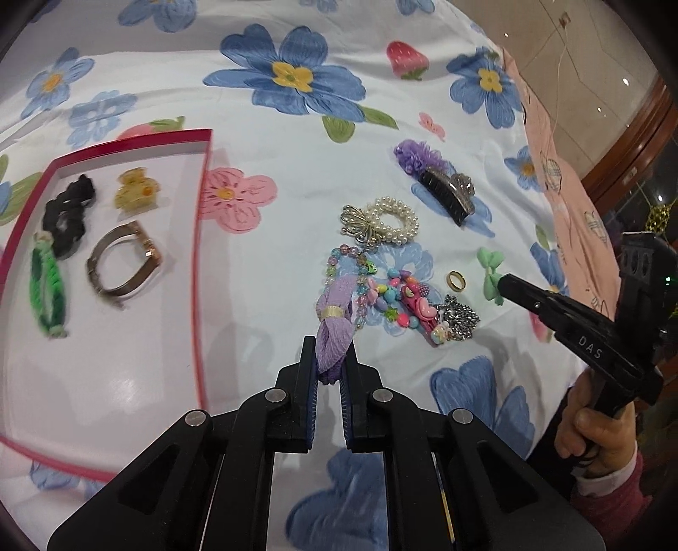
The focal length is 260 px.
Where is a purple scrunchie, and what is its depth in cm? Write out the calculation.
Pixel: (335, 332)
Opposite edges: (318, 328), (353, 330)
Size in pixels = sqrt((353 - 318)^2 + (330 - 328)^2) = 35 px
True size ≈ 1.5 cm
Distance = focal length * true size / size in pixels = 260 * 1.5 / 35 = 11.1 cm
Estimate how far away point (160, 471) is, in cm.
4.5
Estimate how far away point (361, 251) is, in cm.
22.9
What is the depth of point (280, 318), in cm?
17.6
